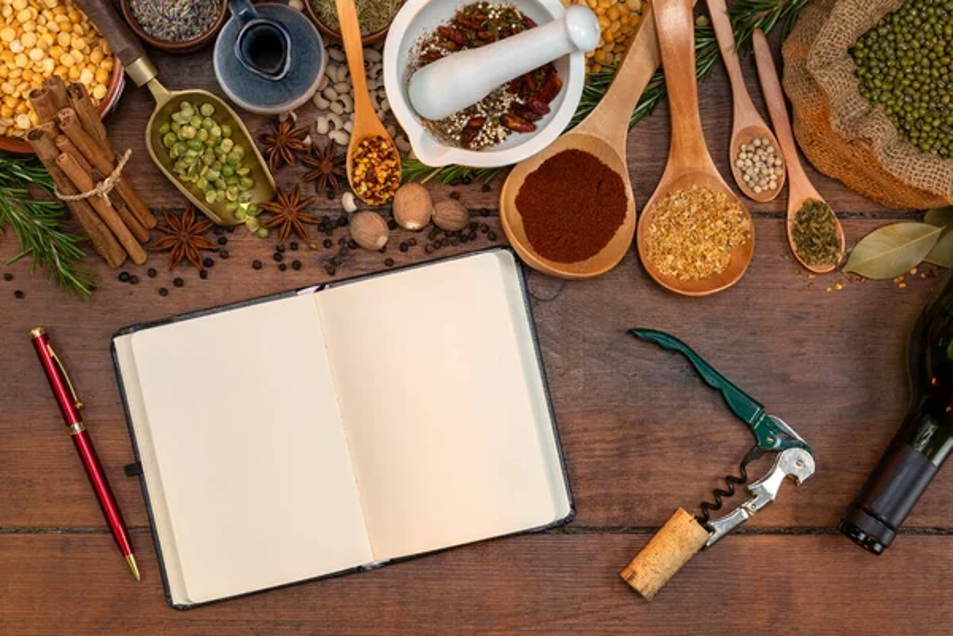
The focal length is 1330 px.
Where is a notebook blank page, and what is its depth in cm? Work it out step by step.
Position in the image: (250, 447)
Edges: (221, 314), (278, 584)
Span in pixels = sqrt((278 - 221)^2 + (584 - 314)^2) = 276 px
Physical span: about 14.0 cm
Distance from the camera = focal length * physical span / span in pixels = 1330 * 14.0 / 276 = 67.5 cm
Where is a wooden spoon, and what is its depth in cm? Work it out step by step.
Position in the image: (787, 143)
Edges: (758, 29), (825, 271)
Span in pixels = sqrt((825 - 758)^2 + (271 - 29)^2) = 251 px
Physical span: about 13.1 cm
Distance from the camera = focal length * physical span / span in pixels = 1330 * 13.1 / 251 = 69.4 cm
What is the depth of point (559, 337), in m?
0.695
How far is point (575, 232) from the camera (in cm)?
67.3
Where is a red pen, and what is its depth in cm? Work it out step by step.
Position in the image: (81, 439)
Edges: (37, 328), (138, 579)
Span in pixels = sqrt((138 - 37)^2 + (579 - 328)^2) = 271 px
Physical span: about 13.7 cm
Distance from the camera = focal length * physical span / span in pixels = 1330 * 13.7 / 271 = 67.2 cm
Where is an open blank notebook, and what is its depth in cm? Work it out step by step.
Position in the image: (342, 428)
Edges: (145, 469), (542, 383)
Span in pixels = sqrt((542 - 145)^2 + (469 - 383)^2) = 406 px
Physical span: about 20.7 cm
Distance from the camera = focal length * physical span / span in pixels = 1330 * 20.7 / 406 = 67.8 cm
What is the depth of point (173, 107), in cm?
66.2
